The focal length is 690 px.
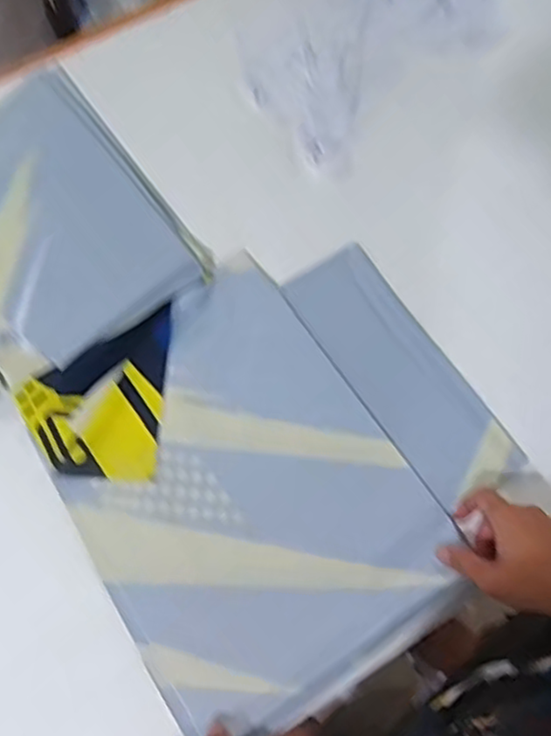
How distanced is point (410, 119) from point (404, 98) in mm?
29

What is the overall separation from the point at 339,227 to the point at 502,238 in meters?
0.19

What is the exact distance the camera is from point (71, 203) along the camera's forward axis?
0.70m

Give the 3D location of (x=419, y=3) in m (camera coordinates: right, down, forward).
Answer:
(0.177, -0.450, 0.850)

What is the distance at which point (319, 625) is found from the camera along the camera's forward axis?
63.1cm

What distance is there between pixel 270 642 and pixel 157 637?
101mm

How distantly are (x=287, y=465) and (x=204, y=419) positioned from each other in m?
0.09

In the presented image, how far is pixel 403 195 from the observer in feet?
2.67

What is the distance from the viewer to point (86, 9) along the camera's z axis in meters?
1.53

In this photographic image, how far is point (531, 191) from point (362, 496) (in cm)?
42.4

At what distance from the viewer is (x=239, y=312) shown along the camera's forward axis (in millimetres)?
712

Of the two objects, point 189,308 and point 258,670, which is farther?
point 189,308

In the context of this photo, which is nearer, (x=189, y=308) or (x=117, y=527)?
(x=117, y=527)

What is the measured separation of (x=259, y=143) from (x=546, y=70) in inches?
14.35

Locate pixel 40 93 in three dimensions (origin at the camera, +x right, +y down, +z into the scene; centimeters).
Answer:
(-27.5, -32.1, 79.2)

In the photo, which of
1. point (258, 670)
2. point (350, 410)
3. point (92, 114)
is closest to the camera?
point (258, 670)

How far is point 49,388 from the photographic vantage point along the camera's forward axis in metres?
0.69

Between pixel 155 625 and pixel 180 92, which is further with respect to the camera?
pixel 180 92

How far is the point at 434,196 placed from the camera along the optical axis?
0.82 metres

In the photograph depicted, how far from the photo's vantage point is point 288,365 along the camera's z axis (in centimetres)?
69.9

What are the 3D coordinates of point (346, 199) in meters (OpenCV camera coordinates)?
(0.081, -0.195, 0.800)

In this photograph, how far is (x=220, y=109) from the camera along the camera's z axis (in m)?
0.79

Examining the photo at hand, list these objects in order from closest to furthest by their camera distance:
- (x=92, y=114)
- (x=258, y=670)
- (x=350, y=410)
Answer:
(x=258, y=670)
(x=350, y=410)
(x=92, y=114)
